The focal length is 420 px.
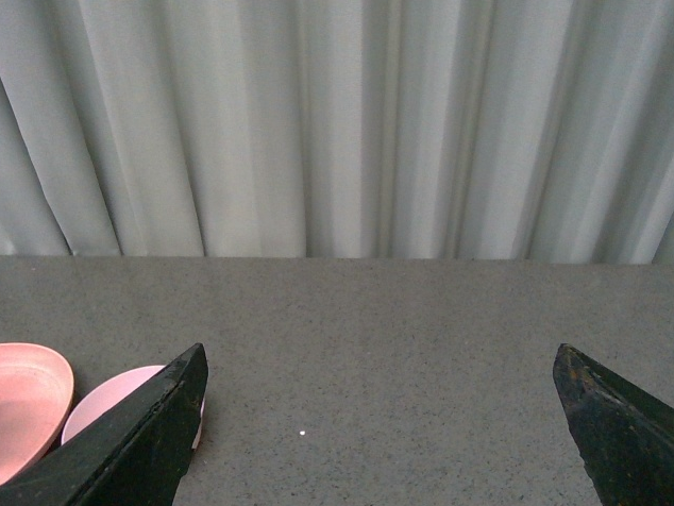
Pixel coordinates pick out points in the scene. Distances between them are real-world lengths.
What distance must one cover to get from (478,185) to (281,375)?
0.444 m

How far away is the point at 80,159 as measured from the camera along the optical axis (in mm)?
631

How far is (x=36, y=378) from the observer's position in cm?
47.1

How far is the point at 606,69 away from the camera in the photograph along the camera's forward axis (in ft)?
1.924

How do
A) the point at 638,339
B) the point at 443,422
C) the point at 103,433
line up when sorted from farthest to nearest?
the point at 638,339, the point at 443,422, the point at 103,433

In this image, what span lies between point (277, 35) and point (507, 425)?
53.9 cm

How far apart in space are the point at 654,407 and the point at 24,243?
0.875 meters

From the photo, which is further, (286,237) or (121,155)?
(286,237)

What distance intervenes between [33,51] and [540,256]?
83.2 cm

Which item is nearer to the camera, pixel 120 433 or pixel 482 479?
pixel 120 433

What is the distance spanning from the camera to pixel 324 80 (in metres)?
0.596

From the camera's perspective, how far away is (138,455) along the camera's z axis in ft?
0.233

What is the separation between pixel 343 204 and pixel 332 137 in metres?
0.108

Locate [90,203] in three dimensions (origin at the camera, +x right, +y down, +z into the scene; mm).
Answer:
(-390, -78, 667)

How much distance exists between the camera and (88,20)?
0.520m

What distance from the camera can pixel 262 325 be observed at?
560 mm

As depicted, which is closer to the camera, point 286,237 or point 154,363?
point 154,363

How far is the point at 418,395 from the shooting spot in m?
0.457

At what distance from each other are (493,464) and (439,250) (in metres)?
0.401

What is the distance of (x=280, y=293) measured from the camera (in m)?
0.622

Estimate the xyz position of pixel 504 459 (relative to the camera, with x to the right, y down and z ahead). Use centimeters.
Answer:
(15.7, 19.4, 39.1)

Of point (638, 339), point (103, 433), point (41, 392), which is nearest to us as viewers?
point (103, 433)

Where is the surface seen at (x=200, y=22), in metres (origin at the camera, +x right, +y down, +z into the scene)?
(-0.177, -0.298, 0.549)
